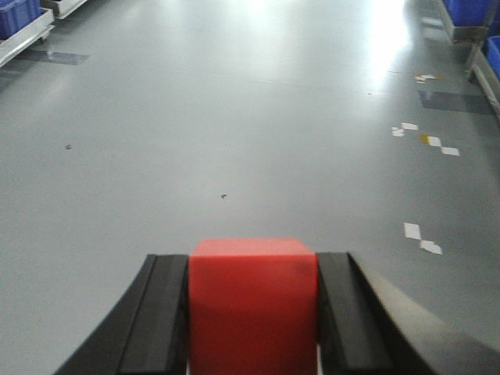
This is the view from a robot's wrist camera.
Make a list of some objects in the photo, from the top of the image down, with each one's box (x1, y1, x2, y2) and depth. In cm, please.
blue plastic crate: [0, 0, 18, 40]; 192.1 cm
metal rack: [433, 0, 488, 43]; 213.9 cm
metal rack: [0, 8, 54, 67]; 217.8 cm

